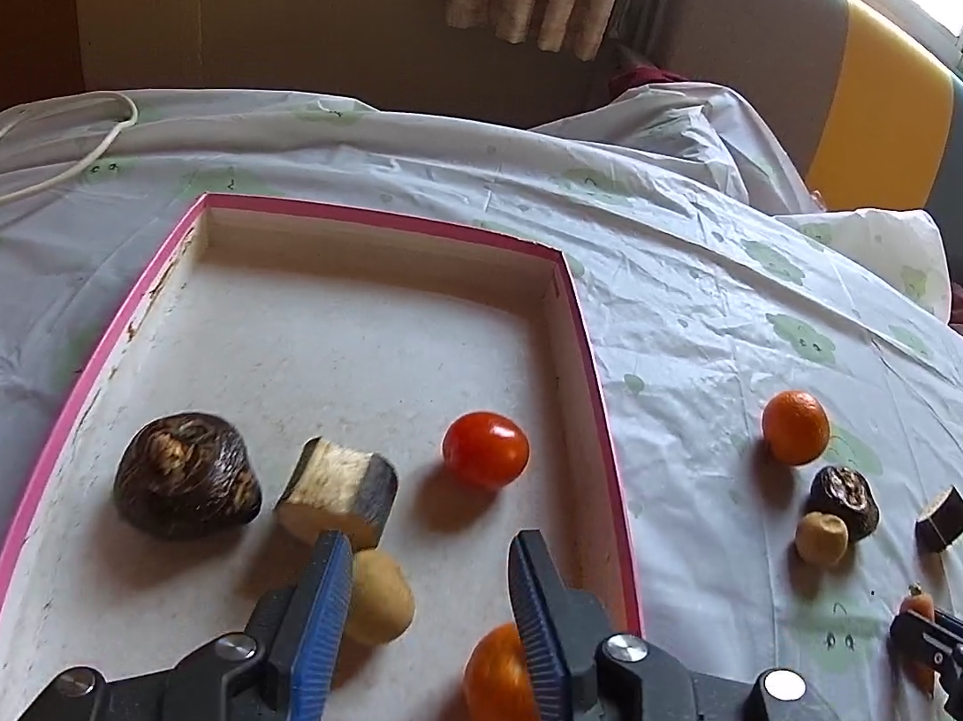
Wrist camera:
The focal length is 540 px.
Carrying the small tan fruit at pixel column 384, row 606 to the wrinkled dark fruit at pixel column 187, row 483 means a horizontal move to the left in the frame.
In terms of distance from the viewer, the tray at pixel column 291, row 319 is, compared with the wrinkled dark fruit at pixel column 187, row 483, farther.
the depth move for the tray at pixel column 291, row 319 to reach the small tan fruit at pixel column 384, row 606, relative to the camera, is closer
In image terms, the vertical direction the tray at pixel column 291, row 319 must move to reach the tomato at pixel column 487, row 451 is down.
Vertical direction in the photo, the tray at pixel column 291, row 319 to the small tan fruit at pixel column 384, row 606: down.
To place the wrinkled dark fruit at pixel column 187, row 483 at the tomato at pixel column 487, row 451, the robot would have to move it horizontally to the right in the image.
